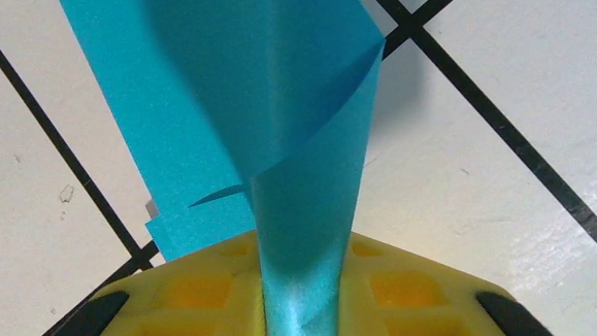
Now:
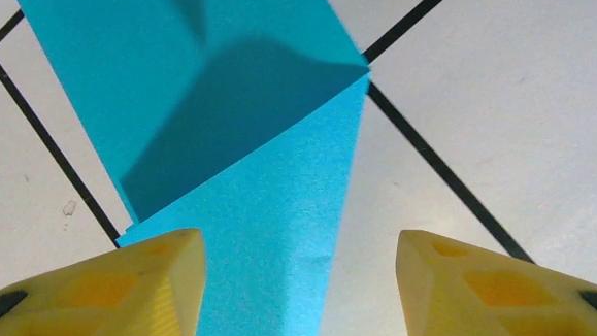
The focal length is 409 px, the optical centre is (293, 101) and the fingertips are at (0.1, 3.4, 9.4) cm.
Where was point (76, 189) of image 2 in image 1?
[74, 172]
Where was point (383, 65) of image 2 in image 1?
[449, 20]
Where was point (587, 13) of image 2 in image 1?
out of view
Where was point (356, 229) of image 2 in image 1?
[410, 225]
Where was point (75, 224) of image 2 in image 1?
[74, 212]
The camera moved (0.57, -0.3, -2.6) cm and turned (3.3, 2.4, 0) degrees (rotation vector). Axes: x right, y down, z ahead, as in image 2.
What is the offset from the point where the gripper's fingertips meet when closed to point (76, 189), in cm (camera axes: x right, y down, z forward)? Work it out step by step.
Same point in image 1: (74, 172)
Lens distortion: small
With the camera's turn undone = (74, 172) rotated by (-3.3, -2.4, 0) degrees = (49, 199)
Shift in x = 49 - 76 = -27 px
Pixels from centre = 49 - 293 = -244 px
Depth = (focal length * move right - pixels from centre * move ahead) / shift = (409 * 0.57 - (-244) * (-2.6)) / (-27) = (233.13 - 634.4) / (-27) = -401.27 / (-27) = 14.9 cm
Right of the camera = (x - centre x) * depth / focal length = (76 - 293) * 14.9 / 409 = -7.9 cm
Down from the camera = (y - centre y) * depth / focal length = (189 - 101) * 14.9 / 409 = 3.2 cm
From the fingertips = (right, down, depth) - fingertips = (-7.9, 3.2, 14.9) - (0.1, 3.4, 9.4) = (-8.0, -0.2, 5.5) cm
Between the fingers? no
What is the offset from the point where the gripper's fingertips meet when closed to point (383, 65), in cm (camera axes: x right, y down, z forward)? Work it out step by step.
Same point in image 1: (449, 20)
Lens distortion: small
With the camera's turn undone = (449, 20) rotated by (-3.3, -2.4, 0) degrees = (428, 45)
Shift in x = 428 - 383 = 45 px
Pixels from centre = 428 - 293 = 135 px
Depth = (focal length * move right - pixels from centre * move ahead) / shift = (409 * 0.57 - 135 * (-2.6)) / 45 = (233.13 - (-351)) / 45 = 584.13 / 45 = 13.0 cm
Right of the camera = (x - centre x) * depth / focal length = (383 - 293) * 13.0 / 409 = 2.9 cm
Down from the camera = (y - centre y) * depth / focal length = (65 - 101) * 13.0 / 409 = -1.1 cm
From the fingertips = (right, down, depth) - fingertips = (2.9, -1.1, 13.0) - (0.1, 3.4, 9.4) = (2.8, -4.5, 3.6) cm
Between the fingers? no
